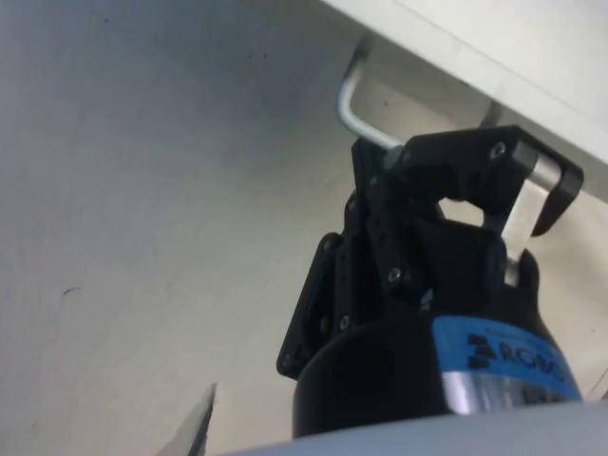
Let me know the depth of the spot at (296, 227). 53.2cm
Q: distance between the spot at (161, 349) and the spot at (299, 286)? 13.8cm
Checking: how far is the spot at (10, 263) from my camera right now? 48.2cm
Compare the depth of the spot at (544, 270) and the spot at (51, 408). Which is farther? the spot at (544, 270)
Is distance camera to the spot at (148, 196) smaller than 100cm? yep
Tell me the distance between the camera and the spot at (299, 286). 54.4cm
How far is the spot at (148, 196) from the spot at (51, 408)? 20.6cm
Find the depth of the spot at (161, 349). 52.5cm
